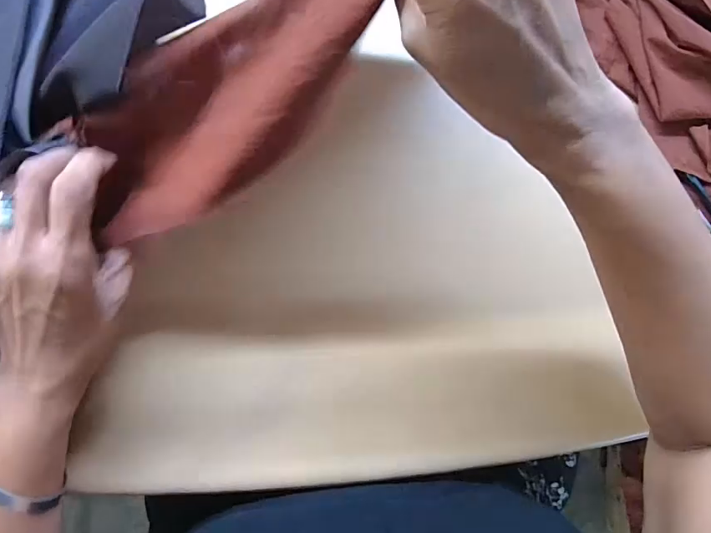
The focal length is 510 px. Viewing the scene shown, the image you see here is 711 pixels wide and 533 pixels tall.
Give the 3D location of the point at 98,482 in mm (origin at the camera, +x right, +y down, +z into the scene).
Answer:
(-155, 130, 263)

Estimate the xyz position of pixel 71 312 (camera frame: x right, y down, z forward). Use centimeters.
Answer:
(-12.3, 1.7, 19.7)

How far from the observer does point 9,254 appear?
0.596ft

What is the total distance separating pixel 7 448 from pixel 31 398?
0.107ft

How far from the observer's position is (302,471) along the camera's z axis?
10.72 inches

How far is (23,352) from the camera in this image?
0.636 ft

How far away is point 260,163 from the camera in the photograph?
202mm

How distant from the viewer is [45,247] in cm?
18.2

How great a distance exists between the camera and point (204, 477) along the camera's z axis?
0.881ft

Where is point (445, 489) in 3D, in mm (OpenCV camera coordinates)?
(56, 128, 278)

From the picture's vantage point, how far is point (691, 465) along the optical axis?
203mm

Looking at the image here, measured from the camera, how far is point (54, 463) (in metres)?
0.21

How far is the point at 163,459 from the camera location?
0.886ft
